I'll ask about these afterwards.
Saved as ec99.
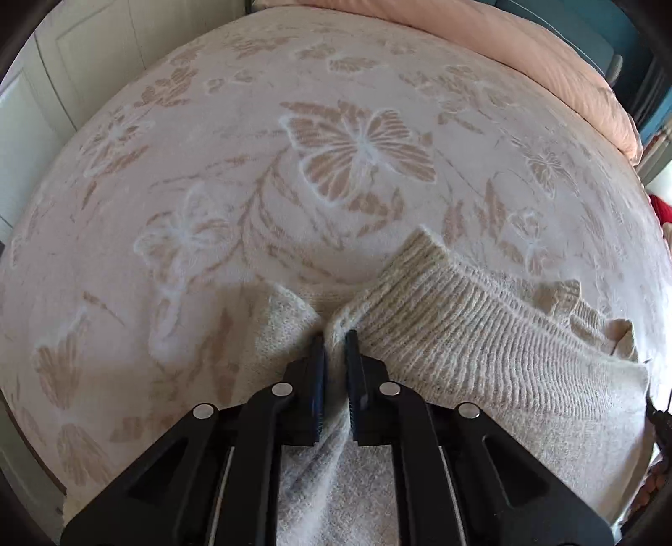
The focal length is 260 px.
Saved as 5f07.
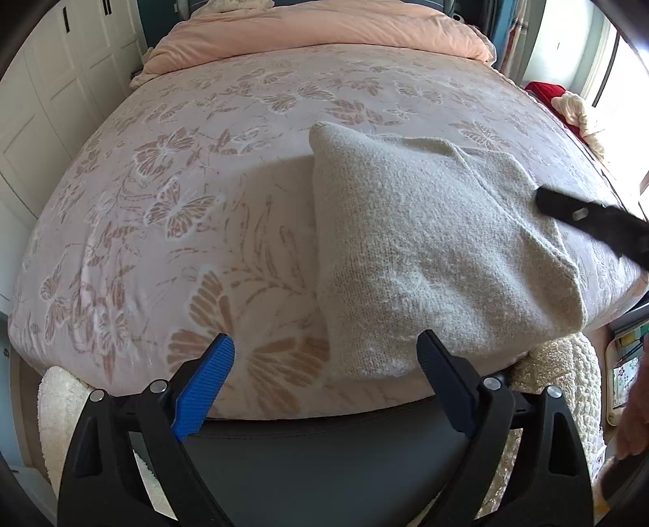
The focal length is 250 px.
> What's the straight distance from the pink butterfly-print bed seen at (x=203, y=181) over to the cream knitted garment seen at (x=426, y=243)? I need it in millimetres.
About 272 millimetres
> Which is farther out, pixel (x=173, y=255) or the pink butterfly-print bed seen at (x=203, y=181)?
The pink butterfly-print bed seen at (x=203, y=181)
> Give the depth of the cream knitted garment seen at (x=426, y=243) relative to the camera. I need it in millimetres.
About 162 millimetres
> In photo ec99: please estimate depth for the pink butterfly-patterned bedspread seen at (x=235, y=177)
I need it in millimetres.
About 158 millimetres
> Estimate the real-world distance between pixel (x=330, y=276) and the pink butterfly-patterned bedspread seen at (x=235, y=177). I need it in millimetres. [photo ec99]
About 95 millimetres
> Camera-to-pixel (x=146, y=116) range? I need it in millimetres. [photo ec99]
About 179 millimetres
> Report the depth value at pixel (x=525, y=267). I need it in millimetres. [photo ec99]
About 162 millimetres
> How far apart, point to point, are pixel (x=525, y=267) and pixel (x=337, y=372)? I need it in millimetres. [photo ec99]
About 164 millimetres
